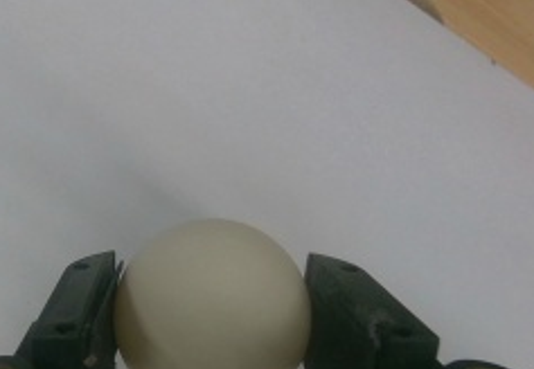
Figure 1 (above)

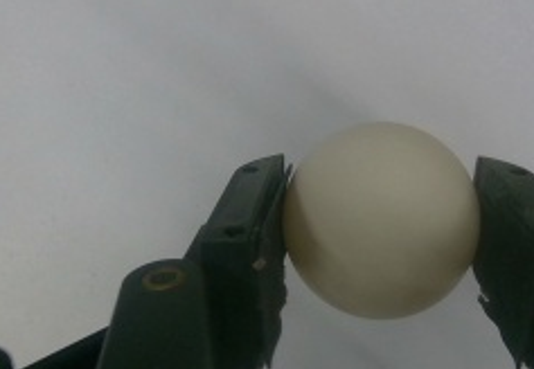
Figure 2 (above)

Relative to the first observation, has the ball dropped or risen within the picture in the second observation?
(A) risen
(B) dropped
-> A
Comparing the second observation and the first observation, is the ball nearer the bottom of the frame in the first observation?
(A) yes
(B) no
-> A
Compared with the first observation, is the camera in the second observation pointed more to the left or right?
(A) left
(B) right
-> A
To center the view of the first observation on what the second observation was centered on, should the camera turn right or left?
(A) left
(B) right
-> A
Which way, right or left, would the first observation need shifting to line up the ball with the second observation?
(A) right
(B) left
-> A
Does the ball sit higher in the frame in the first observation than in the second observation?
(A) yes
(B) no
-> B
